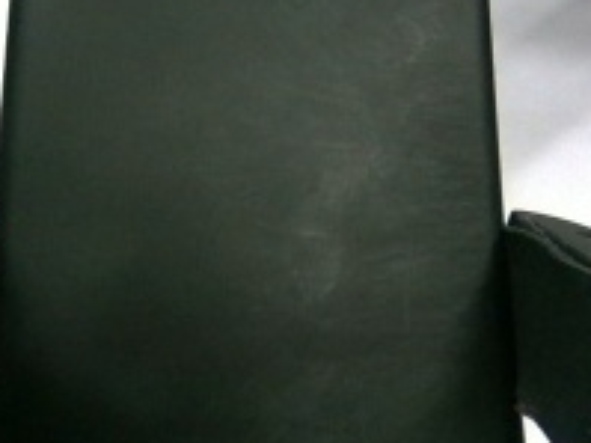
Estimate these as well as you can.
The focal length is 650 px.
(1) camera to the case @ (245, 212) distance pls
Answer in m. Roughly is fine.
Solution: About 0.09 m from the camera.
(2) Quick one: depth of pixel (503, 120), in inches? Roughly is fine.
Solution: Approximately 10 in.
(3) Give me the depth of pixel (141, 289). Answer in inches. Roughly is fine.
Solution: It's roughly 3 in from the lens.
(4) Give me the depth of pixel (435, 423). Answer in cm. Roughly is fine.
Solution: The camera is 9 cm from pixel (435, 423).
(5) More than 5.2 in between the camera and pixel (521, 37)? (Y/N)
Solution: Y
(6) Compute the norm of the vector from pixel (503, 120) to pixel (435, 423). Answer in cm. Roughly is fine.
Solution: 19 cm or so.
